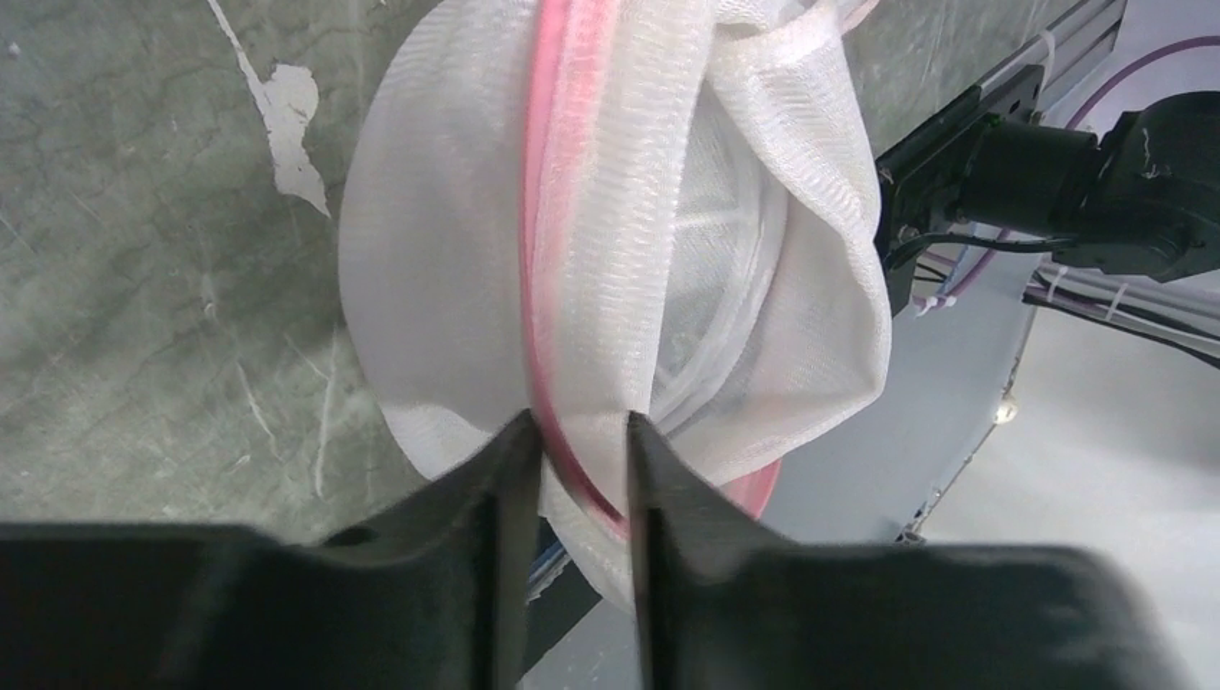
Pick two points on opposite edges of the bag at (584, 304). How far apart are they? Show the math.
Actual size ≈ 15.7 cm
Edges: (344, 304), (886, 304)
Apparent size = 886 − 344 = 542 px
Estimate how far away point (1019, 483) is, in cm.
104.6
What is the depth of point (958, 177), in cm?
37.7
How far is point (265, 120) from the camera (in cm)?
13.5
